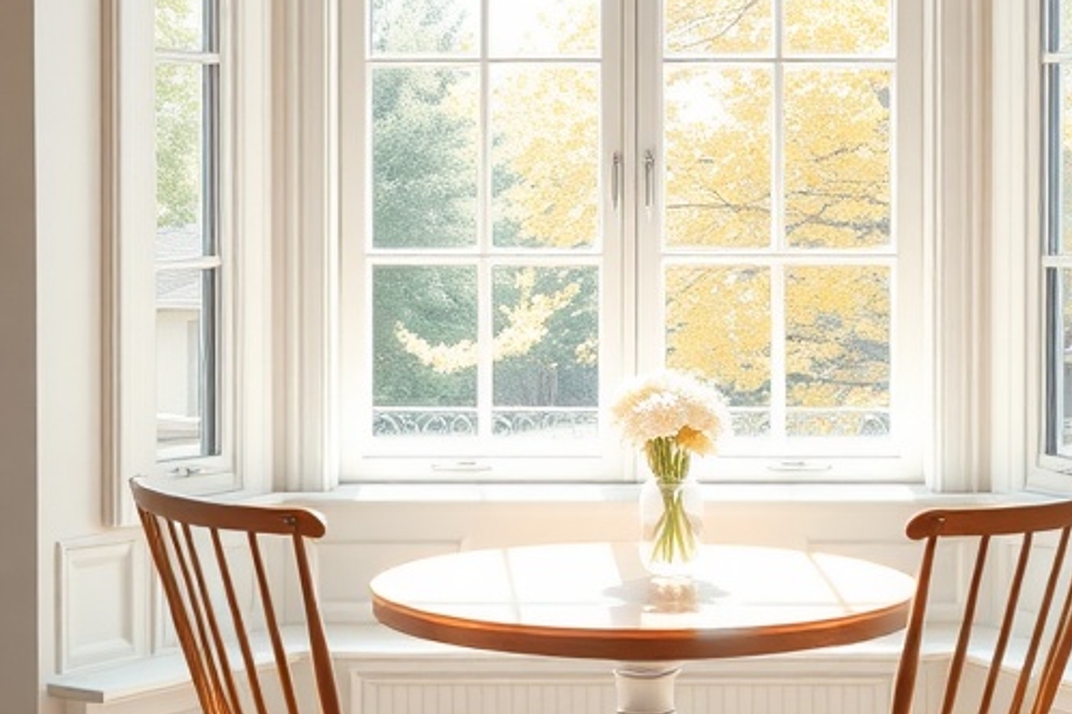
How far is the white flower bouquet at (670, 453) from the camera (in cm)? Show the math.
Opposite edges: (642, 379), (685, 576)
Real size ≈ 35.0 cm
Size in the image = √((685 − 642)² + (576 − 379)²) = 202 px
Focal length ≈ 2090 px
Distance = focal length × real size ÷ size in the image = 2090 × 35.0 ÷ 202 = 362.1 cm
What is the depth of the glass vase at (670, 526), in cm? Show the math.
Opposite edges: (673, 483), (670, 589)
Real size ≈ 18.6 cm
Size in the image = √((673 − 670)² + (589 − 483)²) = 106 px
Distance = focal length × real size ÷ size in the image = 2090 × 18.6 ÷ 106 = 366.7 cm
